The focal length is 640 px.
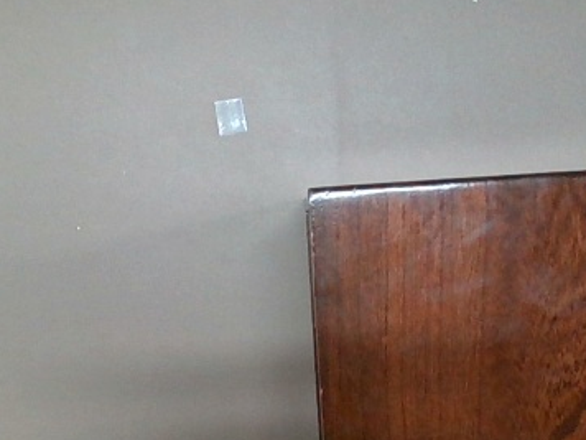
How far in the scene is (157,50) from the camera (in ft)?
1.825

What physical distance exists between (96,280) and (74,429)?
0.137 meters

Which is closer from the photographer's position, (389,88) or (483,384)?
(483,384)

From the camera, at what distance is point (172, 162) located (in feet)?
1.828

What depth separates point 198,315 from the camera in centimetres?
55.7

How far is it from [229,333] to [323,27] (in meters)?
0.276

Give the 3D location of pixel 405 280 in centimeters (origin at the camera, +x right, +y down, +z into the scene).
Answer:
(6.1, 3.4, 34.9)

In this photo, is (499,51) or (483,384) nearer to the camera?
(483,384)

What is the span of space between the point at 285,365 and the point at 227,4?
0.315 meters

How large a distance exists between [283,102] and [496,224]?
260 millimetres

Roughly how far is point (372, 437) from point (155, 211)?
295 millimetres

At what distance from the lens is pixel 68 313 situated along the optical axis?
1.829 feet

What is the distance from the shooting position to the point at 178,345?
21.94 inches

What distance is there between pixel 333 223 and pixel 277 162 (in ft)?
0.712

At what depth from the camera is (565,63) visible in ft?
1.828

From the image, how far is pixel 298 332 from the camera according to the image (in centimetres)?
55.7

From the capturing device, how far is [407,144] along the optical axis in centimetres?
55.8

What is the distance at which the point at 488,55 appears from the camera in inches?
21.94

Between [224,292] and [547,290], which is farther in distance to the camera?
[224,292]

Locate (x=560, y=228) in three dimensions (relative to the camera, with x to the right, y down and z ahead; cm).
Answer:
(14.4, 0.5, 35.0)

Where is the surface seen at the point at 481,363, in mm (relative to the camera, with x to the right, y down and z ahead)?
(103, 79, 350)
